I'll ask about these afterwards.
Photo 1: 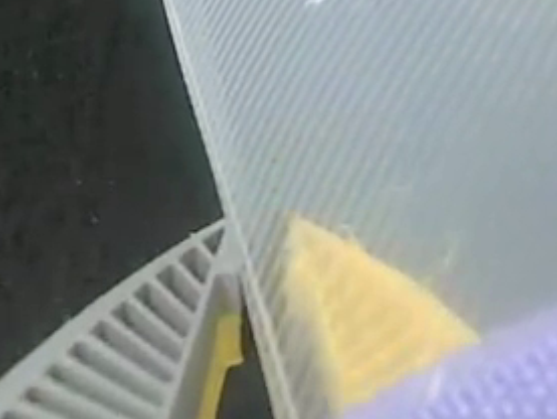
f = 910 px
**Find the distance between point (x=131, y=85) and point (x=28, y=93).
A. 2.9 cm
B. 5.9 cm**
A

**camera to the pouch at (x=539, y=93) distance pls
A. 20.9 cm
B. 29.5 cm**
A

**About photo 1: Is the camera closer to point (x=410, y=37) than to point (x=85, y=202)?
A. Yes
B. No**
A

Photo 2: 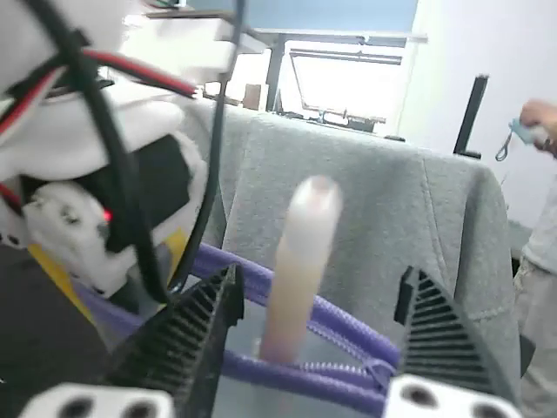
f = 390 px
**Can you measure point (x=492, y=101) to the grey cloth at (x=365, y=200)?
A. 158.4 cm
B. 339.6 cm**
A

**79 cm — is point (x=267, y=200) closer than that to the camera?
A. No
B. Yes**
B

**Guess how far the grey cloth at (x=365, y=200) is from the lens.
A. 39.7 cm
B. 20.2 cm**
A

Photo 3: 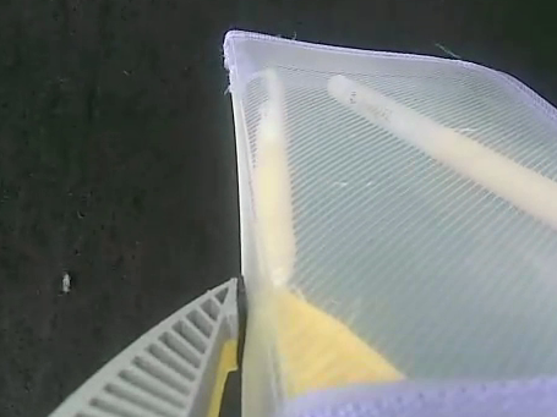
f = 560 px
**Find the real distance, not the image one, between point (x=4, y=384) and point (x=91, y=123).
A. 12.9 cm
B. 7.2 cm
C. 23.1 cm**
A

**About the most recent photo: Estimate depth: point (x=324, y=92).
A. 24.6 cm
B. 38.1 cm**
A

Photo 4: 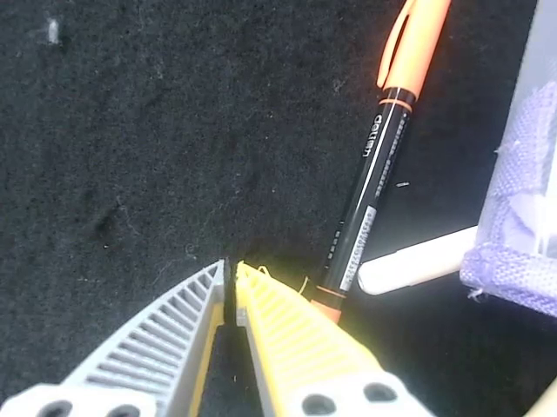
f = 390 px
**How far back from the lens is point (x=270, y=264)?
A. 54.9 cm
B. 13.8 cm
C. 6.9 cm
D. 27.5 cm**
B

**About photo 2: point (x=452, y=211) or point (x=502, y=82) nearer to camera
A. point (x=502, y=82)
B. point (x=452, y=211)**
B

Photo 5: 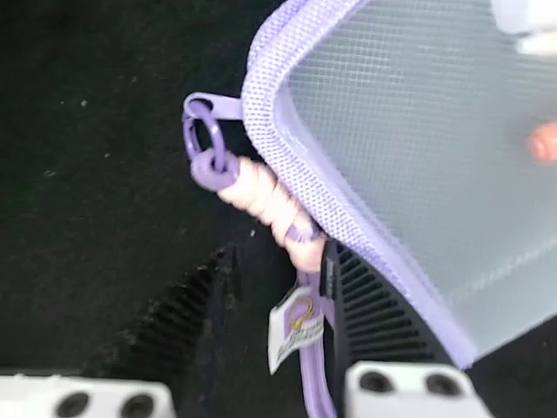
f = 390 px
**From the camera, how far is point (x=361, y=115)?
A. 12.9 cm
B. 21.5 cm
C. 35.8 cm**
A

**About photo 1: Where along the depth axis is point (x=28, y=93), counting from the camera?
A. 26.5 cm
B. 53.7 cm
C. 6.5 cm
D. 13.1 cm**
A

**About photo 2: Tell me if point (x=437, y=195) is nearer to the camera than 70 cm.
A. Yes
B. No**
A

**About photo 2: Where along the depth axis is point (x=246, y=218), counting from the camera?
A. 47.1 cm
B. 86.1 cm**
A

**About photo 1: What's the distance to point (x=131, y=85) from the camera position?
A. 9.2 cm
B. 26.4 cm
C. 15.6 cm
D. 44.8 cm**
B

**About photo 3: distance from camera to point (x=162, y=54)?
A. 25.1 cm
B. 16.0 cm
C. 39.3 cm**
A

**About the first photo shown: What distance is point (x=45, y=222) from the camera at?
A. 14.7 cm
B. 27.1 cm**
B

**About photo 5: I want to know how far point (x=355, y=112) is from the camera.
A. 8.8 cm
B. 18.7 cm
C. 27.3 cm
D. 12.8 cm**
D

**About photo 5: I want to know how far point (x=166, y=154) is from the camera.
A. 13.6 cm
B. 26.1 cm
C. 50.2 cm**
A

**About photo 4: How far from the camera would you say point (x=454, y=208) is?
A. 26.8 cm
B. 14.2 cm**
B

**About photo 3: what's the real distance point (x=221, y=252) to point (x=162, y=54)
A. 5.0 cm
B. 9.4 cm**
B

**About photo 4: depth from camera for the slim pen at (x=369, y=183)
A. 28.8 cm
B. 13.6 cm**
B

